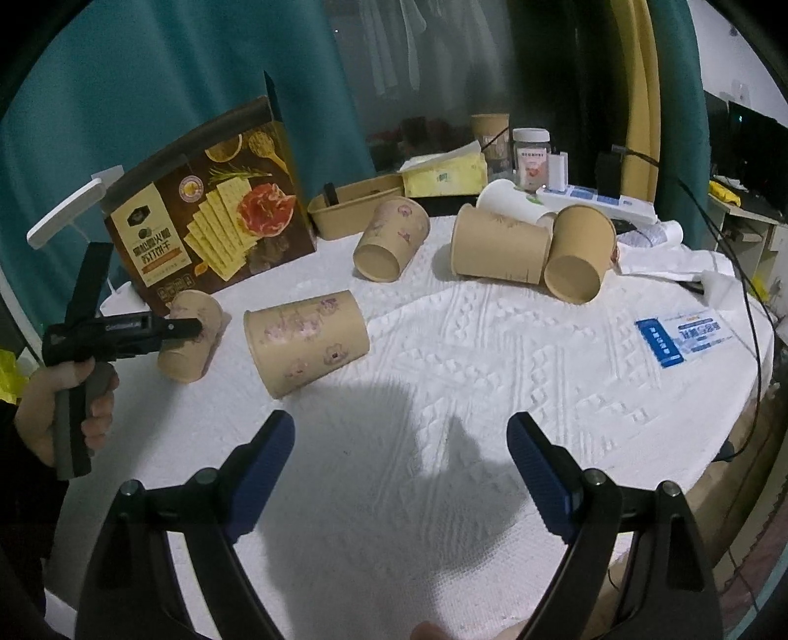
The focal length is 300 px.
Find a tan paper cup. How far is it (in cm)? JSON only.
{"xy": [302, 340], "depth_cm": 20.0}
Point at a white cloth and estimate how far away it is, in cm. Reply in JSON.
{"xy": [400, 516], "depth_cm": 14.6}
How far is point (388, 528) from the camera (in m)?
0.142
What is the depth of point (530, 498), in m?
0.136
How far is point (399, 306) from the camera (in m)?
0.289
